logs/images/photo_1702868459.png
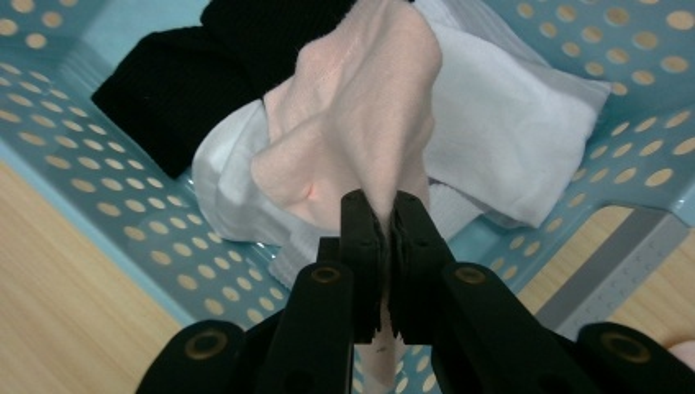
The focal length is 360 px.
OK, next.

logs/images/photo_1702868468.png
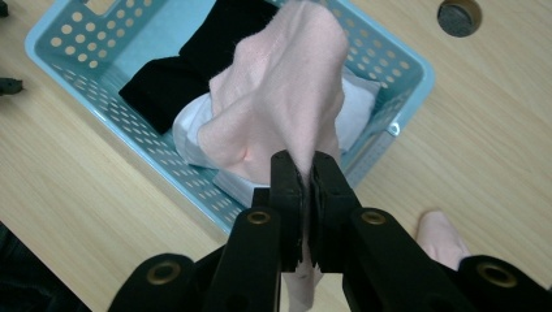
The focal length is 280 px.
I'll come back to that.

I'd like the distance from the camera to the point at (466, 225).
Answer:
Looks like 29.8 cm.
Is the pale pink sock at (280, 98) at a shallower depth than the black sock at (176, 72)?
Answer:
yes
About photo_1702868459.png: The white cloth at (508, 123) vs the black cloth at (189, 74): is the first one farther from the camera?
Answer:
no
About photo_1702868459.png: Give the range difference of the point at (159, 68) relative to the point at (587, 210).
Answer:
Something like 5.2 cm.
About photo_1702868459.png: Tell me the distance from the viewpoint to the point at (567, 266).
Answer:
Looks like 20.1 cm.
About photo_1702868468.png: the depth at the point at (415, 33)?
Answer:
Its depth is about 31.5 cm.
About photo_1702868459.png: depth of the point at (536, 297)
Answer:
Close to 20.2 cm.
